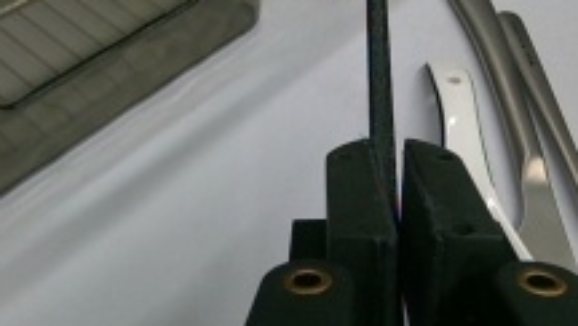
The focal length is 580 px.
Need depth of the spot at (424, 60) from the camera. In meters, please.
0.239

Need depth of the spot at (97, 268) from the camera. In meters, please.
0.175

Need depth of the spot at (461, 14) from the camera. In meters, please.
0.254

Need depth of the spot at (161, 100) from the camera. In meters, please.
0.216

Need depth of the spot at (370, 252) from the camera. In meters, please.
0.076

Need depth of the spot at (62, 132) from the camera. In meters, please.
0.191

